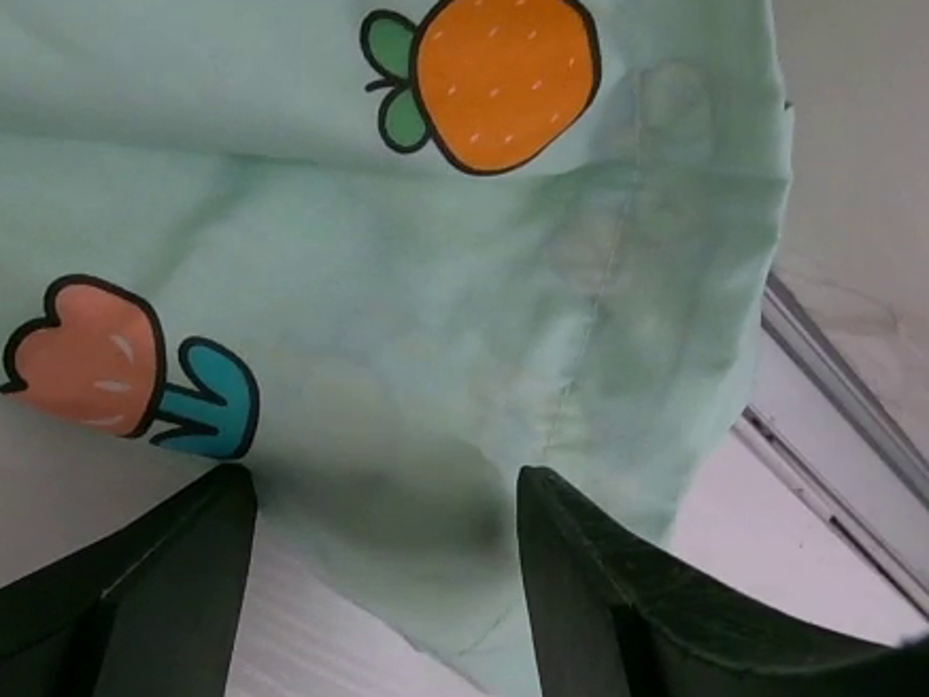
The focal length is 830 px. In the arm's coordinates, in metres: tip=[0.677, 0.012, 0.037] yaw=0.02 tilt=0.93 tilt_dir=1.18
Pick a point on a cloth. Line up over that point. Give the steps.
Cloth: at (368, 185)
Spot straight below the gripper: (376, 480)
Gap right in the image ≈ -0.004 m
Gap up in the image ≈ 0.051 m
Image right, in the arm's axes = (cos(yaw), sin(yaw)) = (cos(0.02), sin(0.02)) = (1.000, 0.020)
Image up, in the arm's axes = (-sin(yaw), cos(yaw)) = (-0.020, 1.000)
Move = gap right * image right + gap up * image up = -0.004 * (1.000, 0.020) + 0.051 * (-0.020, 1.000) = (-0.005, 0.051) m
Target = tip + move = (0.677, 0.012) + (-0.005, 0.051) = (0.672, 0.063) m
Length of the move = sqrt((-0.005)^2 + 0.051^2) = 0.051 m
Lined up before moving (within 0.02 m)? 0.051 >= 0.02, so no
